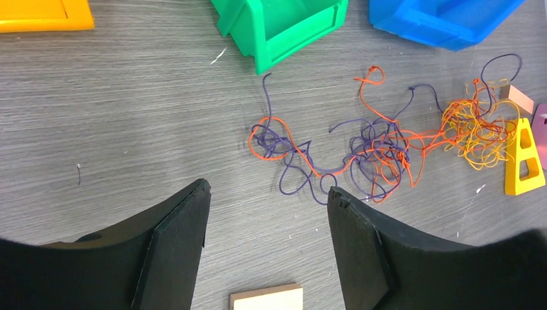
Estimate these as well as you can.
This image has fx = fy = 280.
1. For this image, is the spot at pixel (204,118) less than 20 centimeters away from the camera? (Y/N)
N
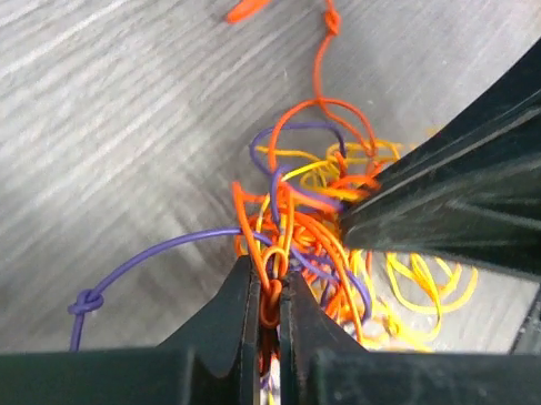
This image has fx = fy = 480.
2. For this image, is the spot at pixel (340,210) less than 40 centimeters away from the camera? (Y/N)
Y
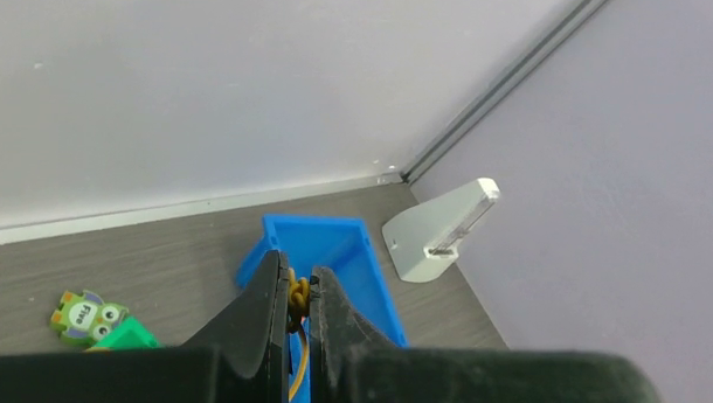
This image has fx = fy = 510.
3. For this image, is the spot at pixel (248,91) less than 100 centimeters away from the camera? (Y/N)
Y
